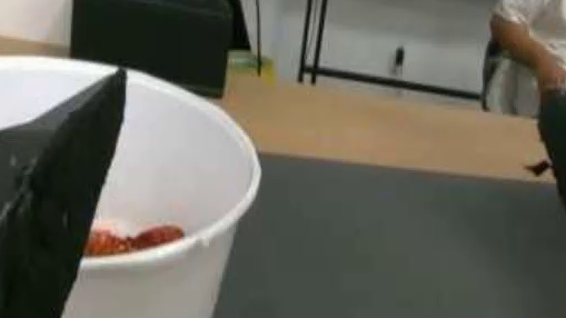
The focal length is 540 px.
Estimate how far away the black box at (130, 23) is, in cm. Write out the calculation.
Physical size ≈ 19.9 cm
Opposite edges: (73, 9), (228, 48)
Size in the image = sqrt((228 - 73)^2 + (48 - 9)^2) = 160 px
Depth = focal length * physical size / size in the image = 540 * 19.9 / 160 = 67.2 cm
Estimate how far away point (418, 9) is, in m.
3.307
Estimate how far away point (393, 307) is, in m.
0.425
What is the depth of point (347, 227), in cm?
51.5
